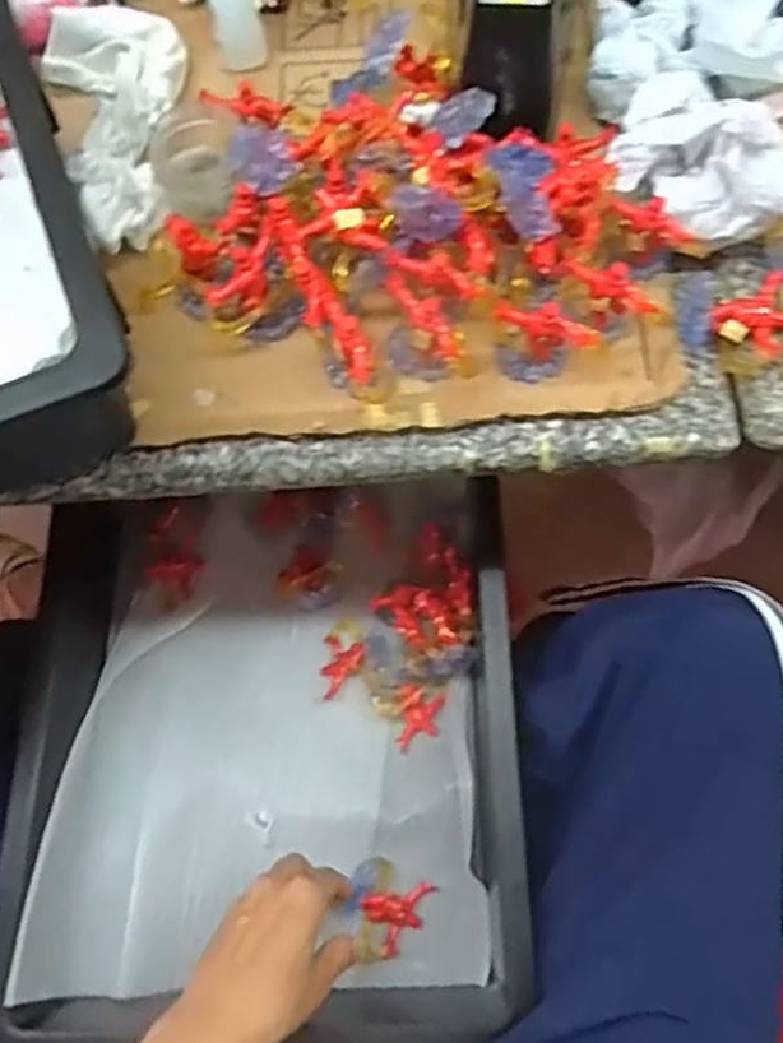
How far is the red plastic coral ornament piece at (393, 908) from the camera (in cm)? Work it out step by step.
Endpoints: (420, 881), (379, 961)
True size ~ 5.9 cm
Size in the image = sqrt((420 - 379)**2 + (961 - 881)**2) = 90 px
Focal length ~ 840 px
Distance = focal length * true size / size in the image = 840 * 5.9 / 90 = 55.1 cm
